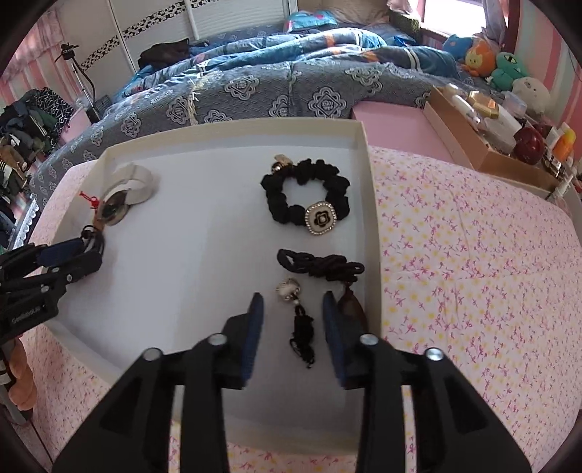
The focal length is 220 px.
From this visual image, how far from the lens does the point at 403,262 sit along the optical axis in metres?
0.14

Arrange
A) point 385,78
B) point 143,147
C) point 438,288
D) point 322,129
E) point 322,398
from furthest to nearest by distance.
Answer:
point 385,78
point 143,147
point 322,129
point 438,288
point 322,398

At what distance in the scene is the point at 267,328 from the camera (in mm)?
131

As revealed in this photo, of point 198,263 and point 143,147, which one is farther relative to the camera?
point 143,147

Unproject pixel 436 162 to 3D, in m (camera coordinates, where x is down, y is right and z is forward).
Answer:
(-0.080, 0.153, 0.190)

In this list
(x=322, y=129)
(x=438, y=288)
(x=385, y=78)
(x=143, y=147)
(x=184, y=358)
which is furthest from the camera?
(x=385, y=78)

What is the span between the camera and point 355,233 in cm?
15.6

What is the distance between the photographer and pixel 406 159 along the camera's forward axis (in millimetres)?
192

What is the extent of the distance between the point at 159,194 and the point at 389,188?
218mm

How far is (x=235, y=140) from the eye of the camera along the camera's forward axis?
20.7cm

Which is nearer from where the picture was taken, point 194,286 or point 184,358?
point 184,358

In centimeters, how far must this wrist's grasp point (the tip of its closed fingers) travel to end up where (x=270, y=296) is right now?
1.8

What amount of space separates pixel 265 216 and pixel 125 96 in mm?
1833

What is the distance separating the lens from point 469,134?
0.825 feet

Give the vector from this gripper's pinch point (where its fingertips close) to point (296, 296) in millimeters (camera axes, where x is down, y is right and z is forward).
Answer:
(-1, 2, 8)

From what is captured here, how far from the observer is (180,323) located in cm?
13.5

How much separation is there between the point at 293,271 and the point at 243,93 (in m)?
0.47

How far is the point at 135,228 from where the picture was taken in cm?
17.9

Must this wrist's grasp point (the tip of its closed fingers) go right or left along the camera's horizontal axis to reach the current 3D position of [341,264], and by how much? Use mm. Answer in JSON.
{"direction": "right", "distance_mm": 28}

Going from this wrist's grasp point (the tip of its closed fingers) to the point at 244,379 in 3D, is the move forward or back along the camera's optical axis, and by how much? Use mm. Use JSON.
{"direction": "back", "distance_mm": 64}

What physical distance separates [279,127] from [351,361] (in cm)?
19.4

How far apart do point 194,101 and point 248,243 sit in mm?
471

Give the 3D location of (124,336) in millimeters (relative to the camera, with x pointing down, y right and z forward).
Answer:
(78, -134, 129)

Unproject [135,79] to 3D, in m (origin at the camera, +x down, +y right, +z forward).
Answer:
(-1.378, -1.348, 1.201)

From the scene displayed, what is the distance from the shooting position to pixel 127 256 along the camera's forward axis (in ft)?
0.54

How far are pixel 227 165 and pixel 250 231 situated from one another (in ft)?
0.28

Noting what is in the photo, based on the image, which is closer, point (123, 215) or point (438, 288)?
point (438, 288)
